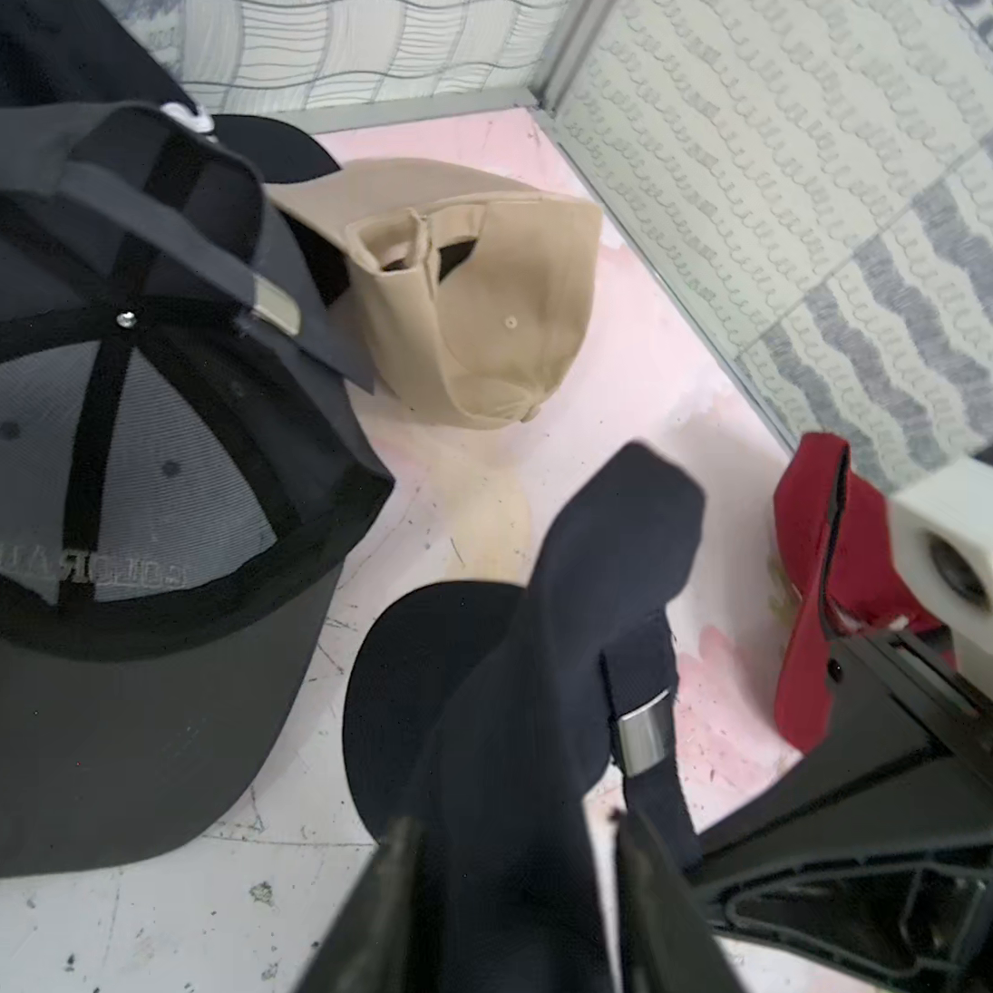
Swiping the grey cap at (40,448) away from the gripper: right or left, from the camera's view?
left

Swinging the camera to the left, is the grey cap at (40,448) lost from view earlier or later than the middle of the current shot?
later

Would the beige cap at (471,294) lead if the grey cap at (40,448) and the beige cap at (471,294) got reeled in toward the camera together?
no

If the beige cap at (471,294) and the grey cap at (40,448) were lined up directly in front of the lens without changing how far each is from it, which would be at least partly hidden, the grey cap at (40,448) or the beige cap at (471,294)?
the beige cap

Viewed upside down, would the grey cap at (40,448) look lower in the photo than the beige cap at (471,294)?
no

